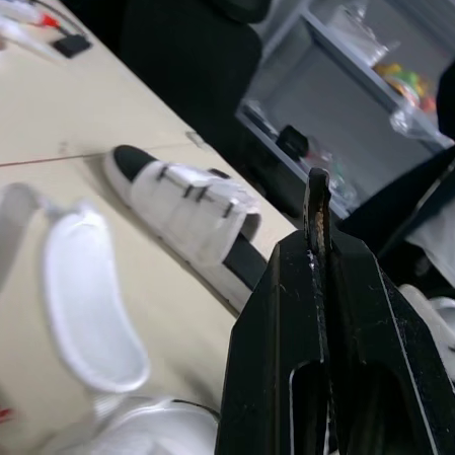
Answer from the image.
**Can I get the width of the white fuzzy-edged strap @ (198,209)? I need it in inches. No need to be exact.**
Measured across, the white fuzzy-edged strap @ (198,209) comes to 4 in.

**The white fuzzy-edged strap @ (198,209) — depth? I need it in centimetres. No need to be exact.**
The white fuzzy-edged strap @ (198,209) is at a depth of 36 cm.

